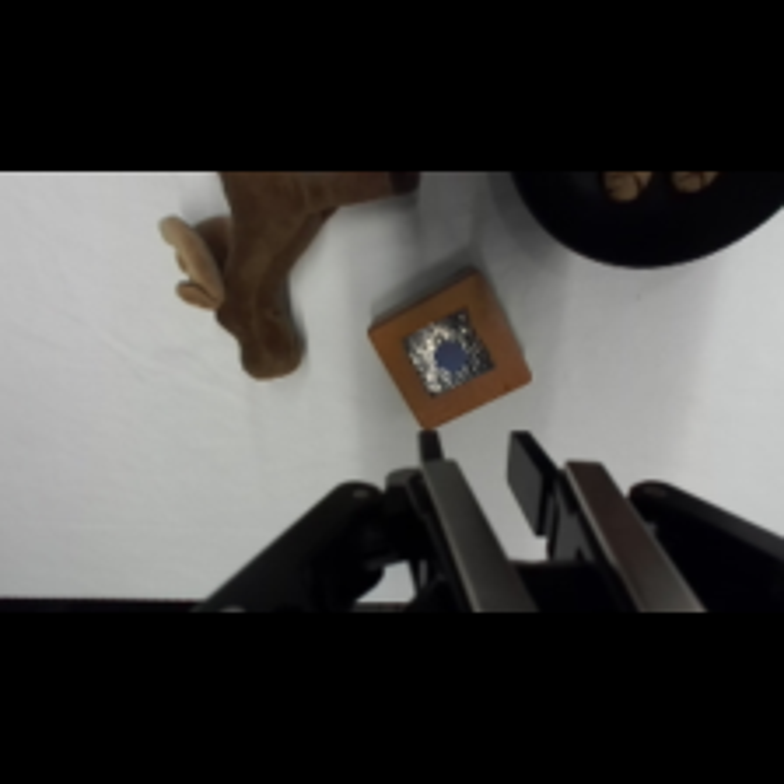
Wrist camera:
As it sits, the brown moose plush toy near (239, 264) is 6 centimeters tall.
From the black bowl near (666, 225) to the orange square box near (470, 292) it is 14 centimeters.
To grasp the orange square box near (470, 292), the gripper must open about 9 centimeters.
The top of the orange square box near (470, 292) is 4 centimeters above the tabletop.
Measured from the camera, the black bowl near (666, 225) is 28 centimeters away.
